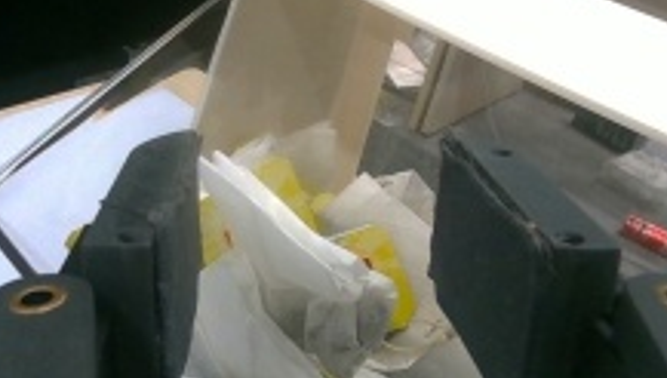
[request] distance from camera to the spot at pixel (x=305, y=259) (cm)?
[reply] Somewhere near 12.3cm.
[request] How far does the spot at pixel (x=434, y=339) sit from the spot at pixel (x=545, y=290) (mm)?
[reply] About 91mm, straight-line.
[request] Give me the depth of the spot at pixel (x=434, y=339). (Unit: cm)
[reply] Maybe 16.4cm.
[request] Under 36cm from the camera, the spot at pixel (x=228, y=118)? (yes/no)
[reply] yes
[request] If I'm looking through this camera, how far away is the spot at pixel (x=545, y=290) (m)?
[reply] 0.076m.
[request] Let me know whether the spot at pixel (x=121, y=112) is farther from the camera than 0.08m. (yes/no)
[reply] yes
